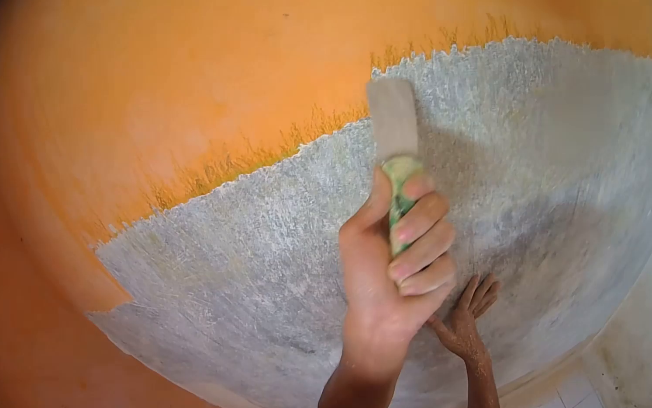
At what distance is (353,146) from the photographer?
256 millimetres

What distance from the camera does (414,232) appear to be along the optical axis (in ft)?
0.575

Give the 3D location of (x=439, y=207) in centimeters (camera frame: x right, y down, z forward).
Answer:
(8.1, 0.2, 18.0)

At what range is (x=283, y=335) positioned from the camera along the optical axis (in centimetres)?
42.1

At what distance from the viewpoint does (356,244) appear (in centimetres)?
18.3

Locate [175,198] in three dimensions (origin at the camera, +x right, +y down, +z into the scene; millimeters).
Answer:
(-168, -8, 267)

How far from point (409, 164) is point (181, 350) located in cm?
56.3

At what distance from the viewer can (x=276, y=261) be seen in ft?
1.070

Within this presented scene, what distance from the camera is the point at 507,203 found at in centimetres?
30.4

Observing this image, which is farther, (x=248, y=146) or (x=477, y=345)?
(x=477, y=345)

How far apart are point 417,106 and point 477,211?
16.6 cm

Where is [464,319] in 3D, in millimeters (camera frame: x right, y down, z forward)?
(236, 195, 385)

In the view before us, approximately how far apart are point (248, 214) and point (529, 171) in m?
0.355

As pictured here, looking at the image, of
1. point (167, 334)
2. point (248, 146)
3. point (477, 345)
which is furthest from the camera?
point (167, 334)

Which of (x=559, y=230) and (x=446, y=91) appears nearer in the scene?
(x=446, y=91)

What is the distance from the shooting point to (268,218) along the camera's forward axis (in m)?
0.291

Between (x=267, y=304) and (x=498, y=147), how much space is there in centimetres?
37.4

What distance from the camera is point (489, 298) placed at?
1.333 ft

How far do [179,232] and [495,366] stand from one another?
1.003 metres

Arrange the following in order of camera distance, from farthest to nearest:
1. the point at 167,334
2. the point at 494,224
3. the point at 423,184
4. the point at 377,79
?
1. the point at 167,334
2. the point at 494,224
3. the point at 377,79
4. the point at 423,184

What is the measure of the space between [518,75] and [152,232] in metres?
0.470

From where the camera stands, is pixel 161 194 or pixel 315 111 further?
pixel 161 194

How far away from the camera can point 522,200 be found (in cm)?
30.3
